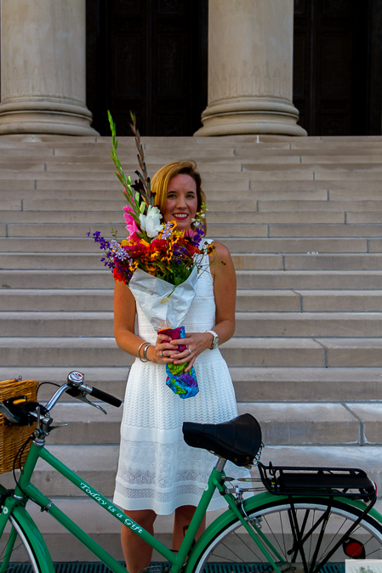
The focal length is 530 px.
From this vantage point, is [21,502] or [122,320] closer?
[21,502]

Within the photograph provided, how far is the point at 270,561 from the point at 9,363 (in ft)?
10.7

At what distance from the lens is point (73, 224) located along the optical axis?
6481mm

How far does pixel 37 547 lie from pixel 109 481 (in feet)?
4.89

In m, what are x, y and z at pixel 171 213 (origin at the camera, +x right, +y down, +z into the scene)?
(-0.09, -0.32, 2.33)

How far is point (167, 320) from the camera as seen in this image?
2111 millimetres

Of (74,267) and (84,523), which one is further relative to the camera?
(74,267)

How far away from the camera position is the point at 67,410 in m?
4.09

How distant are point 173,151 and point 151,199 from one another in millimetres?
6843

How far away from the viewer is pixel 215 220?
6695 mm

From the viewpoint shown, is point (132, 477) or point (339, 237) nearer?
point (132, 477)

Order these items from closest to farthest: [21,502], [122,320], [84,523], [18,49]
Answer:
1. [21,502]
2. [122,320]
3. [84,523]
4. [18,49]

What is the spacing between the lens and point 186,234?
6.77 feet

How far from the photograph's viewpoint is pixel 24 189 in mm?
7251

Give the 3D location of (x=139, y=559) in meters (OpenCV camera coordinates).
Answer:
(-0.23, 1.23, 2.40)

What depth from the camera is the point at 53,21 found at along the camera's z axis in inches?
360

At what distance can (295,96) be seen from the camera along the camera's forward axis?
49.8 feet

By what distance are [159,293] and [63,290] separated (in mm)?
3666

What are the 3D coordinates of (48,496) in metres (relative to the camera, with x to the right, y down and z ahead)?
(-0.93, 1.38, 3.49)

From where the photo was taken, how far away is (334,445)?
3.91m

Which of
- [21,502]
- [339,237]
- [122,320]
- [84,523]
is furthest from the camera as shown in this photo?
[339,237]

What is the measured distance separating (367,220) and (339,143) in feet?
9.83

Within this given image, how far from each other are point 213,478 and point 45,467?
184 cm
